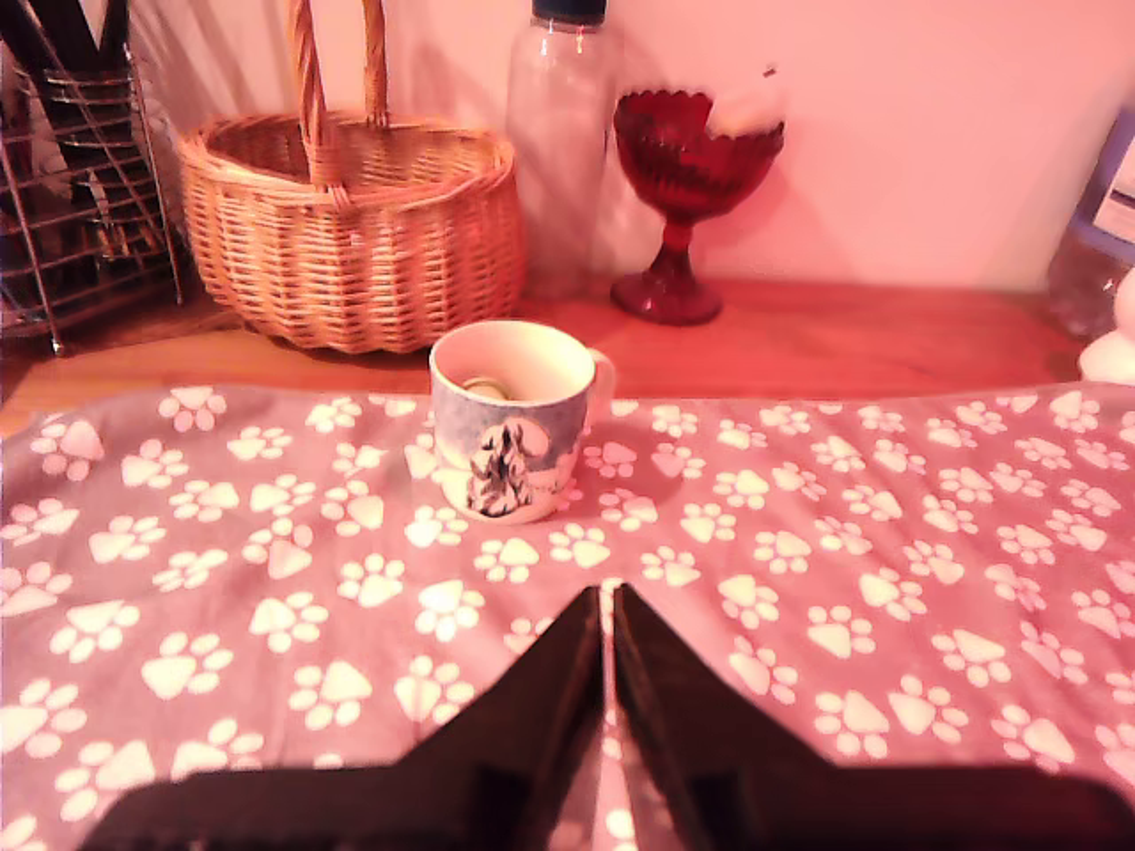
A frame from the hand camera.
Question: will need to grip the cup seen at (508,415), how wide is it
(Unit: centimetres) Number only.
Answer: 8.4

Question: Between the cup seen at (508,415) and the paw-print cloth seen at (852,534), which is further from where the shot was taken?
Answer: paw-print cloth

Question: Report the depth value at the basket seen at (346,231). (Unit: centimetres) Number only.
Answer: 46.8

